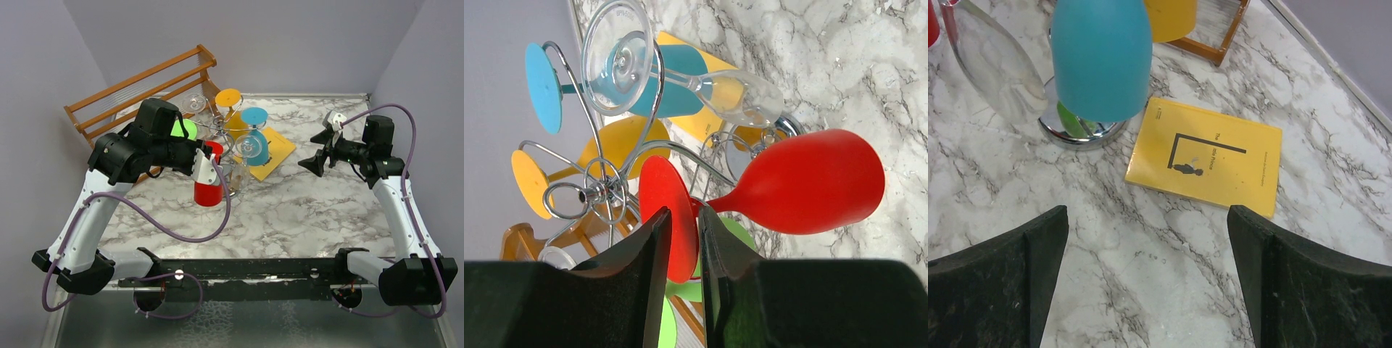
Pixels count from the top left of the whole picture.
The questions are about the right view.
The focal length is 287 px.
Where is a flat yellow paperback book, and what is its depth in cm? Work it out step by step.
Position in the image: (1207, 155)
Edges: (1137, 138), (1278, 174)
Apparent span = √((1278 − 1137)² + (174 − 138)²) = 146 px
Actual span ≈ 21.5 cm
Depth = focal length × actual span / apparent span = 287 × 21.5 / 146 = 42.3 cm
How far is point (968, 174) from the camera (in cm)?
40.5
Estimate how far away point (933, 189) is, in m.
0.393
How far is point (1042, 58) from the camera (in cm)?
48.8
